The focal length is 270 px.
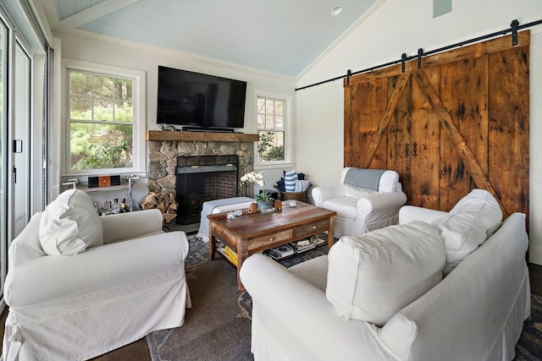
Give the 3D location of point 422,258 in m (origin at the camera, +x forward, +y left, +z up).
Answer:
(1.00, -0.56, -0.29)

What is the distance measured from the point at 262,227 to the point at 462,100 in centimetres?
291

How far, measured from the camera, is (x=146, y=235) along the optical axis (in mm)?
2281

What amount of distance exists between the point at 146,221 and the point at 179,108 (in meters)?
2.26

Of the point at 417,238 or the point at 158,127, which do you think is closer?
the point at 417,238

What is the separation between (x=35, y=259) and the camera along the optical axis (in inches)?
53.9

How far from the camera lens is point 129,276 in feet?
5.11

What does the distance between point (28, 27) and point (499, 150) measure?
473 centimetres

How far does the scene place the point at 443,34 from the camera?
339 cm

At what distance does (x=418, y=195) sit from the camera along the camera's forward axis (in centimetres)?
375

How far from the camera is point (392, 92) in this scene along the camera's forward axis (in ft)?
12.9

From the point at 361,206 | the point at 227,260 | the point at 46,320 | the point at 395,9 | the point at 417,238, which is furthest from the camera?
the point at 395,9

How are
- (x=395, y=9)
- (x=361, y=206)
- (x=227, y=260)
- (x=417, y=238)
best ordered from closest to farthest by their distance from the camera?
1. (x=417, y=238)
2. (x=227, y=260)
3. (x=361, y=206)
4. (x=395, y=9)

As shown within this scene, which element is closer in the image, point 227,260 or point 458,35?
point 227,260

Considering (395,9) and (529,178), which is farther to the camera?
(395,9)

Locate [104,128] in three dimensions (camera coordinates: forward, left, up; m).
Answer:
(3.66, 2.25, 0.70)

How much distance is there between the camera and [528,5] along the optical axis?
278cm

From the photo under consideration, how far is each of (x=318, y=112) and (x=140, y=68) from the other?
300cm

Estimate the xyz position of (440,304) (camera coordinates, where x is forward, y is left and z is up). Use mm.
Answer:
(854, -535, -392)

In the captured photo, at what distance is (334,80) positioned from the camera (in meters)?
4.72

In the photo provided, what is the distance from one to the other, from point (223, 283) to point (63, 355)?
112cm

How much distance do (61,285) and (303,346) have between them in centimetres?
124

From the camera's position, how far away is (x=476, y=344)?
1.04m
